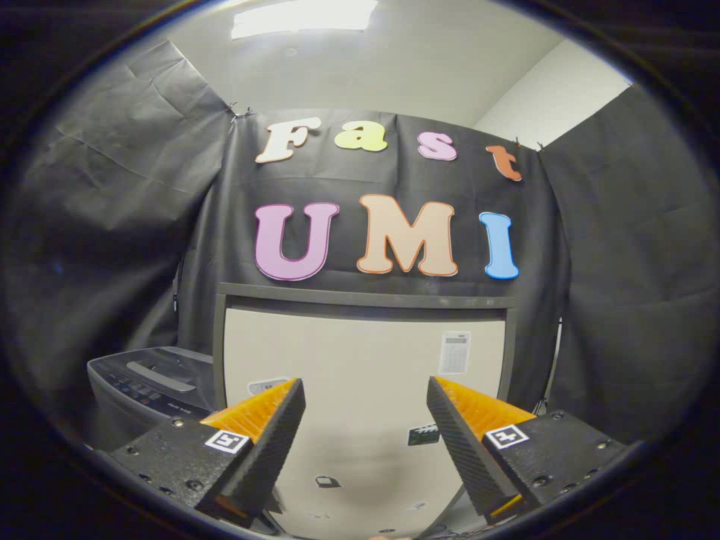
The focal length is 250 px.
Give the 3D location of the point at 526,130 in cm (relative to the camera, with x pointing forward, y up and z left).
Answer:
(107.5, 107.9, -107.4)

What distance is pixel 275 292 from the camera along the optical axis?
23.6 cm

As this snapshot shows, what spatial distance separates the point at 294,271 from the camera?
2.489 ft

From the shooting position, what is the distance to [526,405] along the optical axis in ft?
2.308

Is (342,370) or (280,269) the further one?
(280,269)

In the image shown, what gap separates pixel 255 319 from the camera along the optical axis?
230mm

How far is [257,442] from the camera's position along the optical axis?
67 millimetres

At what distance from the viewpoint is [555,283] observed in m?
0.778

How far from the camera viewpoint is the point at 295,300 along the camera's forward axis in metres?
0.236

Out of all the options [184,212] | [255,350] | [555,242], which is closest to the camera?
[255,350]

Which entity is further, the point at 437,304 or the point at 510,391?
the point at 510,391

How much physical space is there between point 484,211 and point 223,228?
96.5 centimetres

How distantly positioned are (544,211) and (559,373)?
82.8 cm

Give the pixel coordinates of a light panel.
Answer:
(304, 15)

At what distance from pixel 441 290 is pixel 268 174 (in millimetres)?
789

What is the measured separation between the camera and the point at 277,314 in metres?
0.234

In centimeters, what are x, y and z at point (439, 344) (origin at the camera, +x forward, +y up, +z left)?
(23.8, -9.0, -8.3)

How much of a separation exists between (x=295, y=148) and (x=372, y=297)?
0.911 m
